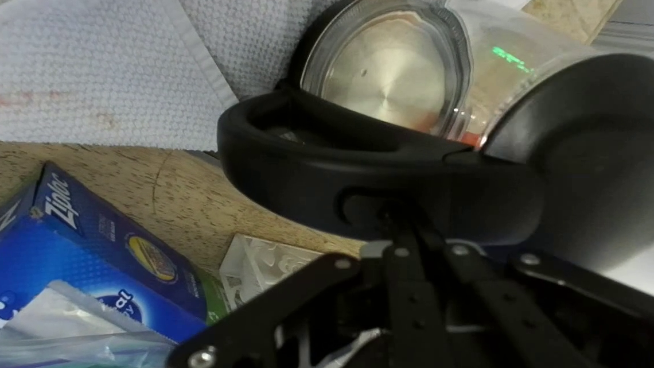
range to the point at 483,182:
0.17 m.
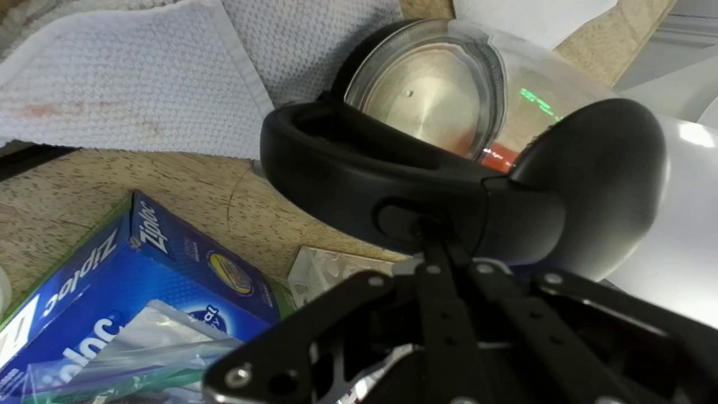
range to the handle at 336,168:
0.17 m.
